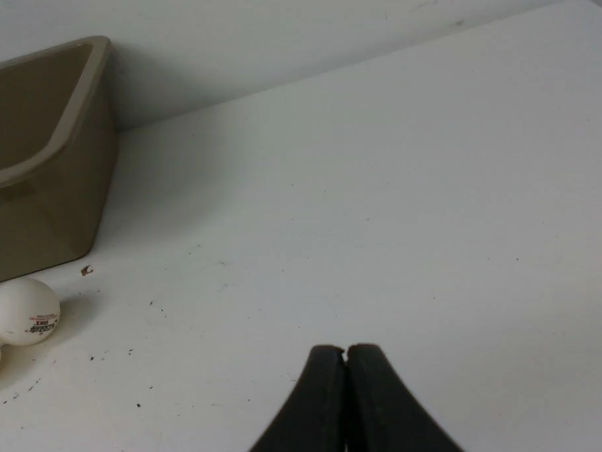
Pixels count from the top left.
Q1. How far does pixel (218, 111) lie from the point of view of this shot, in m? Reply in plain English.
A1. The distance from the camera to pixel (218, 111) is 0.563 metres.

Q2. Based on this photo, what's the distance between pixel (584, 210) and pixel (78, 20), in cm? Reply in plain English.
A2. Going straight from pixel (584, 210) to pixel (78, 20) covers 43.5 centimetres.

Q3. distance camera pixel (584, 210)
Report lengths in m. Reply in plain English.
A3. Pixel (584, 210) sits 0.336 metres from the camera.

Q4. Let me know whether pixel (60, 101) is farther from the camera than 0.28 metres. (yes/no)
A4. Yes.

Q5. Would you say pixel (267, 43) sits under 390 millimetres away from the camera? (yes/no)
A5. No.

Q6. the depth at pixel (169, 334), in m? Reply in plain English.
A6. The depth of pixel (169, 334) is 0.348 metres.

